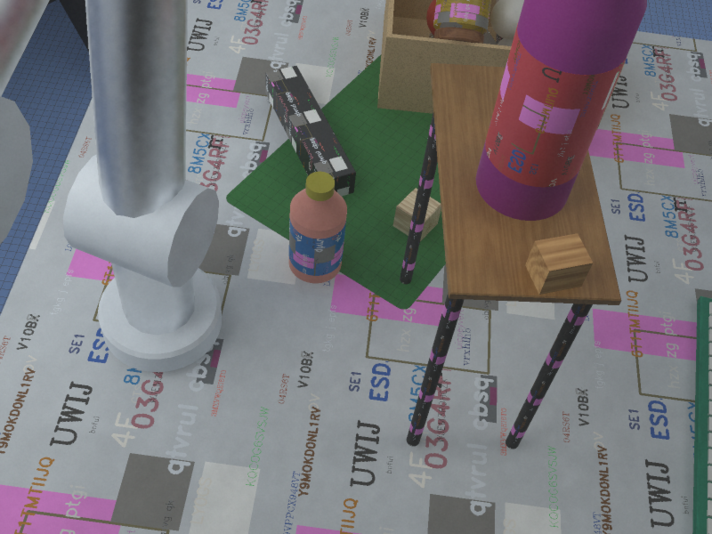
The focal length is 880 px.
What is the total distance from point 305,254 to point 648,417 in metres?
0.408

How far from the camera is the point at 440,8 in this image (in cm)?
110.0

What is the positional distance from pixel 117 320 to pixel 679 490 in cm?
60.4

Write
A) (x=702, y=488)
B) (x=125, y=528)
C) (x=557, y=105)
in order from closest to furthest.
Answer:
(x=557, y=105), (x=125, y=528), (x=702, y=488)

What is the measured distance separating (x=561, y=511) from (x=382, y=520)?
0.179 meters

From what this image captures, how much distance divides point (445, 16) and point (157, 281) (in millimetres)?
509

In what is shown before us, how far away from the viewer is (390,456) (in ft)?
2.929

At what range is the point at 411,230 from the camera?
0.943 metres

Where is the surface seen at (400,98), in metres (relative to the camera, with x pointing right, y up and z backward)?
(0.060, 0.225, -1.173)

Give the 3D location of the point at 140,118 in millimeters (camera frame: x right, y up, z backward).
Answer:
(-172, 118, -700)

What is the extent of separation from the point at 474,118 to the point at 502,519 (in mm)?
391

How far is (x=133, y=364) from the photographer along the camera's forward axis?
91.8 centimetres

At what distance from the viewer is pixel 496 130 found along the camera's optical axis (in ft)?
2.136

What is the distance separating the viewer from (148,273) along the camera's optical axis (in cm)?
79.7

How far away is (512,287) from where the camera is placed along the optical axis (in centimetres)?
65.3

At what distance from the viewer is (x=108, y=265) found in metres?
1.004

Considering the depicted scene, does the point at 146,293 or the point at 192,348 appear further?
the point at 192,348

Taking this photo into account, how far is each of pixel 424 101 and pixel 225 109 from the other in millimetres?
264

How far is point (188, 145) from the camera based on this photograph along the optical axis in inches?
44.22

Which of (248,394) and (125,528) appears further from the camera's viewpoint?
(248,394)

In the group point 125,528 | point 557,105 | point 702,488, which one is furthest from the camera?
point 702,488

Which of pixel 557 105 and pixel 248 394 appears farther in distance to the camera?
pixel 248 394

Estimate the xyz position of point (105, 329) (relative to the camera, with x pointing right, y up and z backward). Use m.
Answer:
(-0.260, -0.065, -0.915)
